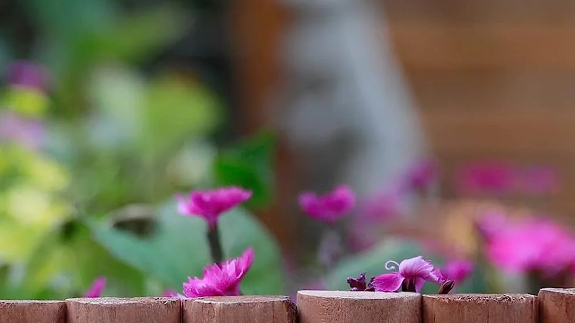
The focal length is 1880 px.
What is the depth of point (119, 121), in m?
1.75
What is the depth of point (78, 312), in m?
0.86
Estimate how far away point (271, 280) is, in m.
1.02
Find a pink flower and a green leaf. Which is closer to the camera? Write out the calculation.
Pink flower: at (540, 249), depth ≈ 117.8 cm
Green leaf: at (192, 251), depth ≈ 101.5 cm
Depths: 101.5 < 117.8
Closer to the camera: green leaf
